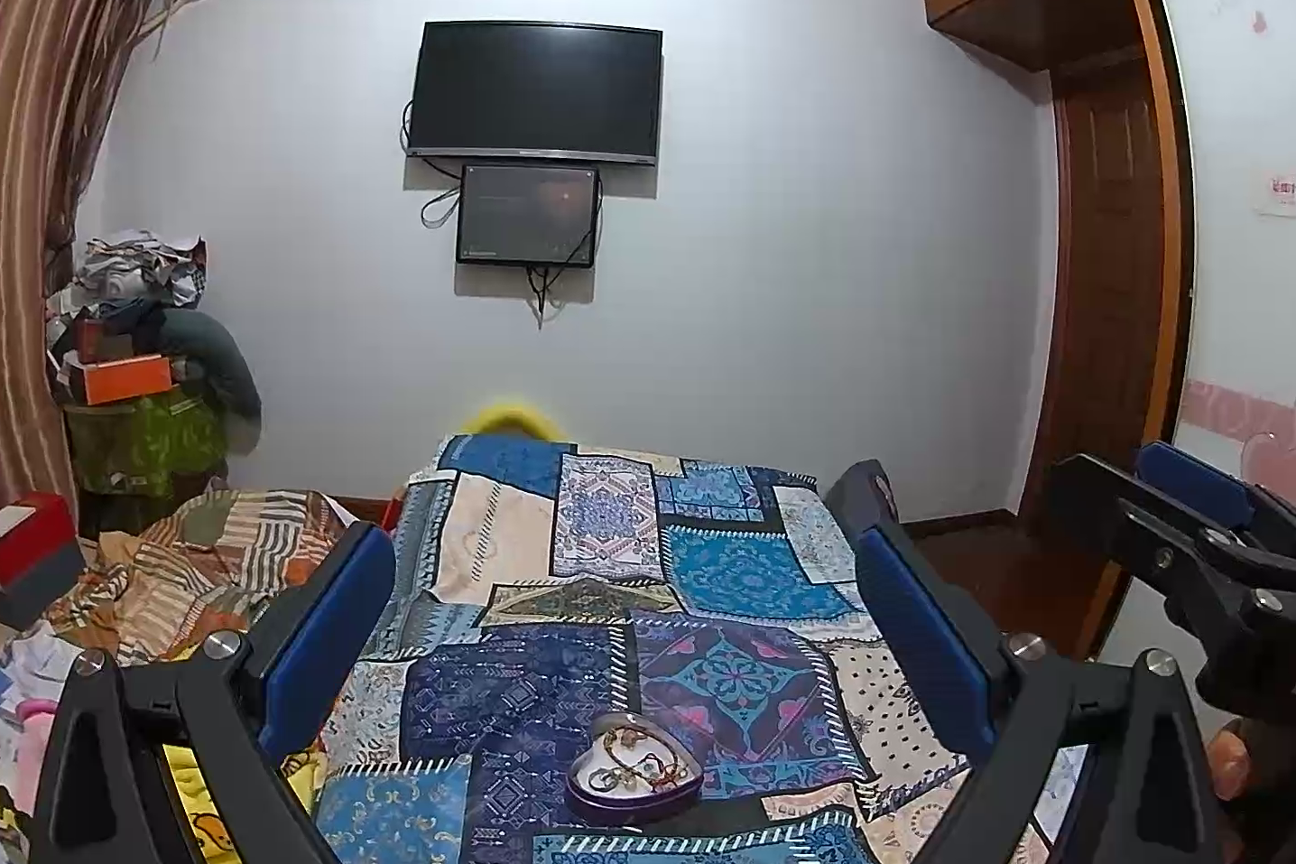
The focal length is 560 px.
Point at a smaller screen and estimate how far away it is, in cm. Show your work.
Position in the image: (530, 218)
Opposite edges: (459, 211), (594, 219)
Apparent size = sqrt((594 - 459)**2 + (219 - 211)**2) = 135 px
Actual size ~ 38.2 cm
Depth = focal length * actual size / apparent size = 560 * 38.2 / 135 = 158.5 cm
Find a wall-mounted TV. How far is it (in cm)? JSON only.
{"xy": [539, 91], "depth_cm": 143.7}
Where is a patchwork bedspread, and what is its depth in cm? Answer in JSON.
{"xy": [715, 565], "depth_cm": 81.0}
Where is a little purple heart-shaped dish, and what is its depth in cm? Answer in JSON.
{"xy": [635, 791], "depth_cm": 31.0}
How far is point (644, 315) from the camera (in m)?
1.661
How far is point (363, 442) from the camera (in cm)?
161.3
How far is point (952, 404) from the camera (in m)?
1.871
